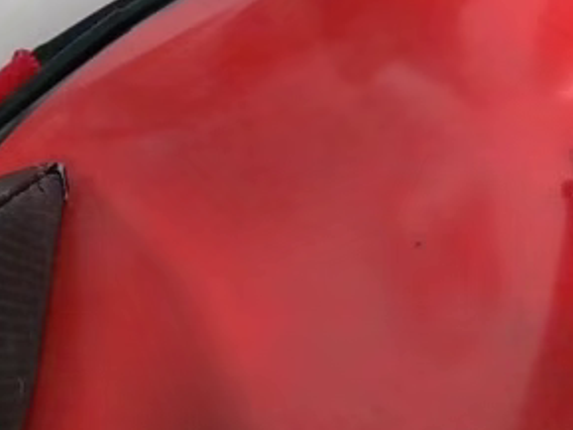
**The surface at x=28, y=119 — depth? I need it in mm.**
107 millimetres

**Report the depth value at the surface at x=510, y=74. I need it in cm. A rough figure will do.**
11 centimetres

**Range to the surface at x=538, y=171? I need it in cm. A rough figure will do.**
11 centimetres

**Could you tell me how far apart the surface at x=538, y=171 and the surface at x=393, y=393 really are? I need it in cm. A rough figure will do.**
4 centimetres

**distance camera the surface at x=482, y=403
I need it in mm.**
93 millimetres

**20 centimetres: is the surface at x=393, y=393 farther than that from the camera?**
nope

